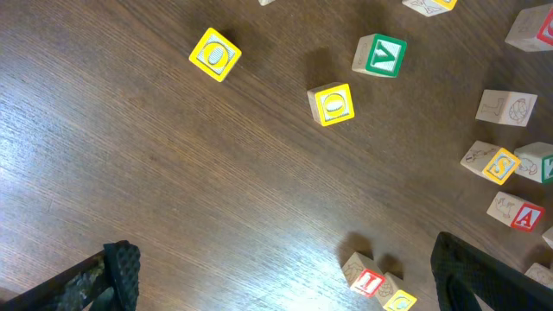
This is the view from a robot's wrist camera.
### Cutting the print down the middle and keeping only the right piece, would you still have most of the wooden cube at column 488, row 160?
yes

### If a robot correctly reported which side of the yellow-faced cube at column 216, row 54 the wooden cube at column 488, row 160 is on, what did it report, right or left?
right

